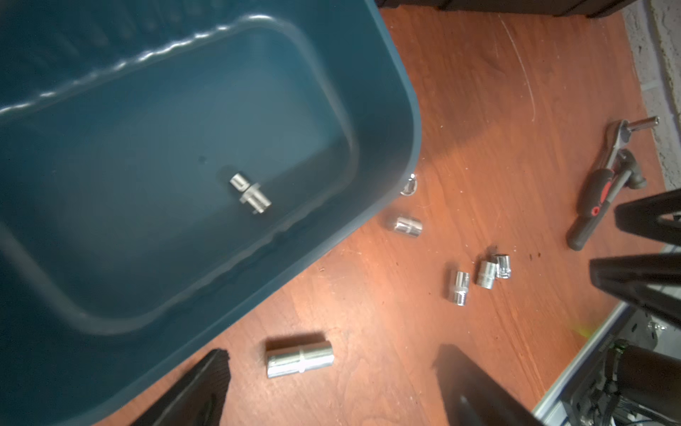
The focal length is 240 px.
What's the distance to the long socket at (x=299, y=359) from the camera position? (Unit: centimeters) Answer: roughly 17.0cm
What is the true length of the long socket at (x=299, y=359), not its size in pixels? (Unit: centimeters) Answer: roughly 4.8cm
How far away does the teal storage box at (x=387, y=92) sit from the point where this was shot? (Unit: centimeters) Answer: roughly 15.3cm
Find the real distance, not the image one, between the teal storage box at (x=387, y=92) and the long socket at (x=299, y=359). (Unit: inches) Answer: roughly 7.1in
